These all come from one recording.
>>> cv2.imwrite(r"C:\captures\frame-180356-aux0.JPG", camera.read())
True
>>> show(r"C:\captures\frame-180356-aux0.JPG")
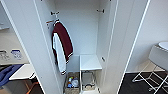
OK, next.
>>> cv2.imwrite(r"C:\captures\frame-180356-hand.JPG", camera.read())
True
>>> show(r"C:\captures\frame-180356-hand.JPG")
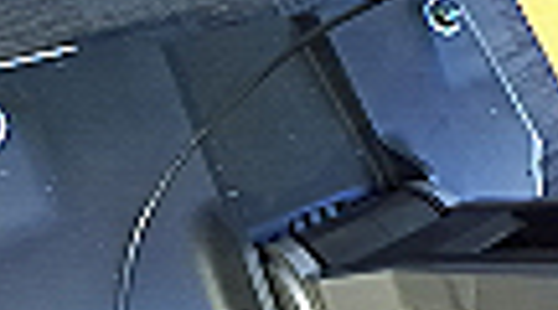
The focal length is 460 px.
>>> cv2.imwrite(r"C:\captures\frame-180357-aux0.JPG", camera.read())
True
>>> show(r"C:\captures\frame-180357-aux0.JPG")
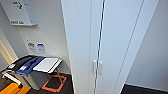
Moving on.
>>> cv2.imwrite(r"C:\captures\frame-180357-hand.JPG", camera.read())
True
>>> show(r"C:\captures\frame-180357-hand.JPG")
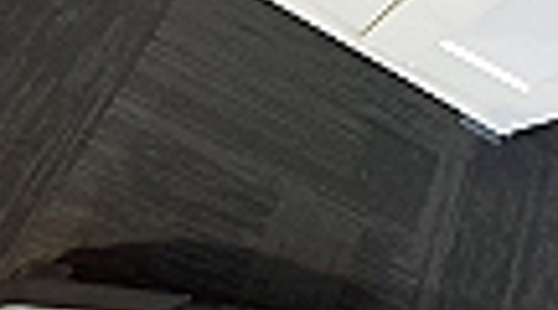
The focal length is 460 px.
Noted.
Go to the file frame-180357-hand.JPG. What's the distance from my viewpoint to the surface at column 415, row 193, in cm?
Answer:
It's 89.1cm away.
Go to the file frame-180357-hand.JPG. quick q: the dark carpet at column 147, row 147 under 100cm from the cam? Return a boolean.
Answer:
true
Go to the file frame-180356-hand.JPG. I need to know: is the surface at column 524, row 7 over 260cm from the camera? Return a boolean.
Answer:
false
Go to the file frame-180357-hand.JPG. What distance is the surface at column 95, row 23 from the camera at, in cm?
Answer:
Its depth is about 76.1cm.
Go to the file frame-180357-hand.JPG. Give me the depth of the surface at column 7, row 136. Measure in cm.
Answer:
About 69.5cm from the camera.
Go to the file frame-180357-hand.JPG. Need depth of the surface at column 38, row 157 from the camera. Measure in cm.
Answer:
Approximately 70.3cm.
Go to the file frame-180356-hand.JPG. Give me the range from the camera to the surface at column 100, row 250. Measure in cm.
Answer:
Looks like 40.3cm.
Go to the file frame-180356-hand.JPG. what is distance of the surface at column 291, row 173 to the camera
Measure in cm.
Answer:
That's 48.3cm.
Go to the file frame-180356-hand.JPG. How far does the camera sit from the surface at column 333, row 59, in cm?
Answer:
It's about 52.9cm away.
